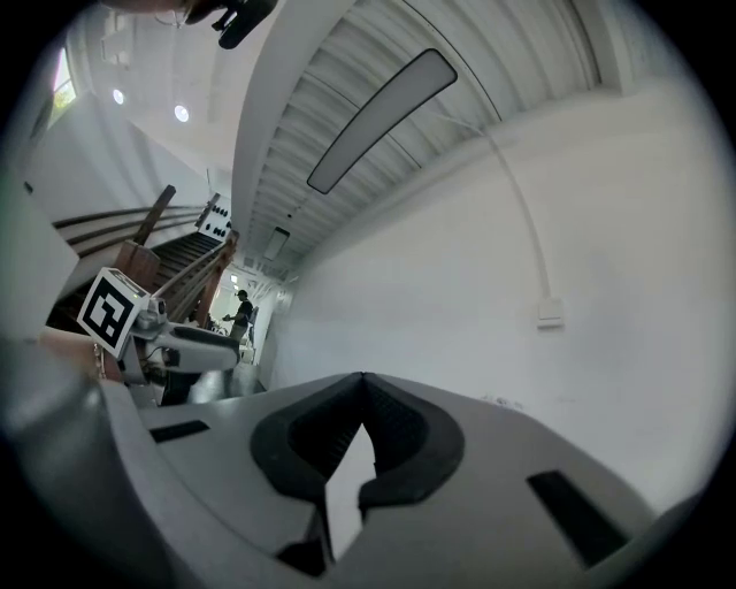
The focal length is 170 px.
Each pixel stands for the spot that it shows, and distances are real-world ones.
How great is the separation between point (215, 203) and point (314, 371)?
592.3 cm

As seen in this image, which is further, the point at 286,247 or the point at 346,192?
the point at 286,247

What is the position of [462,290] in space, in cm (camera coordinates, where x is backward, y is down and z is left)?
(-70.0, 0.5, -42.1)

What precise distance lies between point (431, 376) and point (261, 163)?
2.135 m

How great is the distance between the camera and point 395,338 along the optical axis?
2.973 feet

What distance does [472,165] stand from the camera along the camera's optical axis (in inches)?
33.44

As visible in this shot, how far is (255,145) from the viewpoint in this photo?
1029 millimetres

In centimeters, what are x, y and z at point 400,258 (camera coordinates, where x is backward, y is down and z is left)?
(-110.7, -20.3, -22.4)

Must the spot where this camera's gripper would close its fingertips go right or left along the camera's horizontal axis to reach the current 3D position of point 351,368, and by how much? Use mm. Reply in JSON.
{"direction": "left", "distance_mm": 93}

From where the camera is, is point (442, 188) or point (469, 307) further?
point (442, 188)

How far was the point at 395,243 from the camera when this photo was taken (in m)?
1.214

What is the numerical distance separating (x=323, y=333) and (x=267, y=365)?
2.298m

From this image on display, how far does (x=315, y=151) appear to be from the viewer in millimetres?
1284

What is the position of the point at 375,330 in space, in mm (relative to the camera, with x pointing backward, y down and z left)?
(-1047, 255, -56)

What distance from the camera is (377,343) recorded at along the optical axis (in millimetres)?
994

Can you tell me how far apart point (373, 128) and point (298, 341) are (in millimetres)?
2175

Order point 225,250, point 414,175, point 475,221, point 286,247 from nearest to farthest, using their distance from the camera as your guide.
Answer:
point 475,221
point 414,175
point 225,250
point 286,247

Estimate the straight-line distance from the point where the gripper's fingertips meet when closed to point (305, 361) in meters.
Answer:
1.840

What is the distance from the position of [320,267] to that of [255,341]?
10.461 ft

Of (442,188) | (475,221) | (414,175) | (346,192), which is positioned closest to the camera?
(475,221)

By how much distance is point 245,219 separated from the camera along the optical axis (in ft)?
7.089

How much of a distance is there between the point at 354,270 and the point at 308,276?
1348 mm

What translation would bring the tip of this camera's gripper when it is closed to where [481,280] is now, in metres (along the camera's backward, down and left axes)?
(-0.540, -0.091, -0.486)

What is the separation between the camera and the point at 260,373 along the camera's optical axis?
3158mm

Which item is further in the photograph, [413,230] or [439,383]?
[413,230]

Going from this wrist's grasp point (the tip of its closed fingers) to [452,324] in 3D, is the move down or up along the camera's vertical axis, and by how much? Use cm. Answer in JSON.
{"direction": "down", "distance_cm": 9.8}

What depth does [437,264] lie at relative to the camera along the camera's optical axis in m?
0.858
